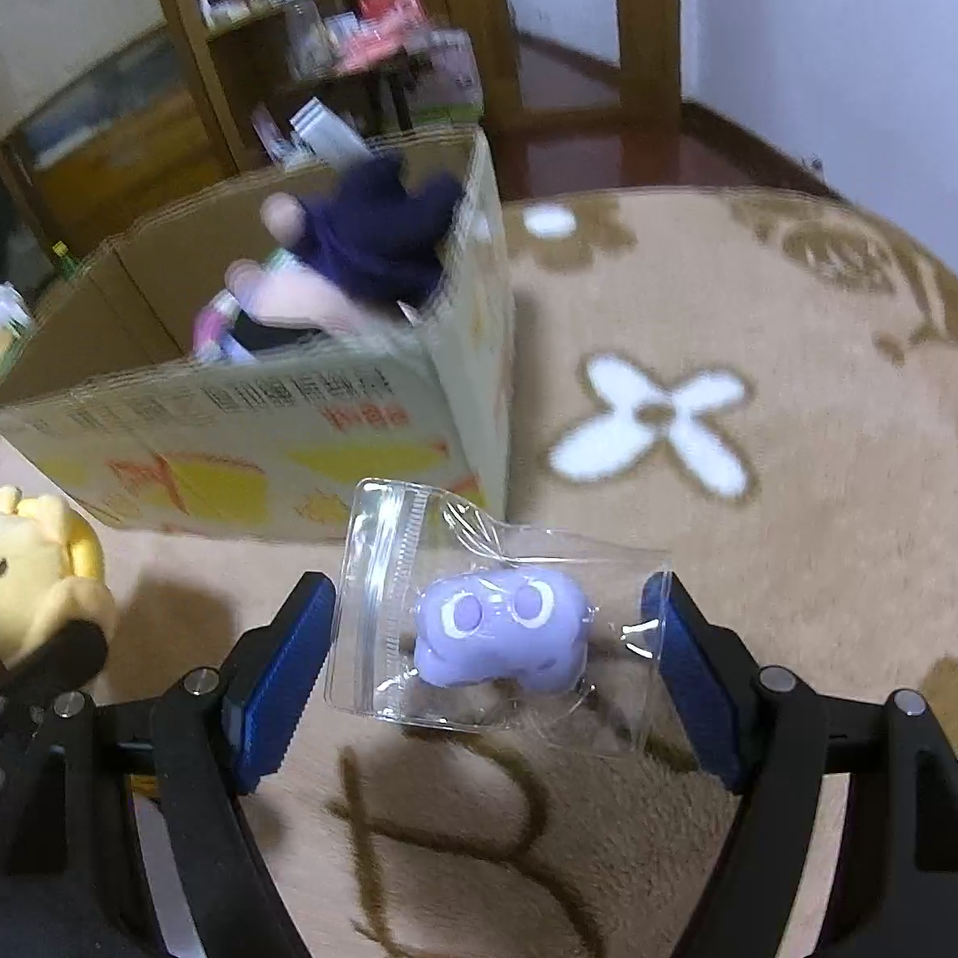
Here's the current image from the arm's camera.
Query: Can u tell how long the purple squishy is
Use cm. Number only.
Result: 3.7
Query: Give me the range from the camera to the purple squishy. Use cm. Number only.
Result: 10.2
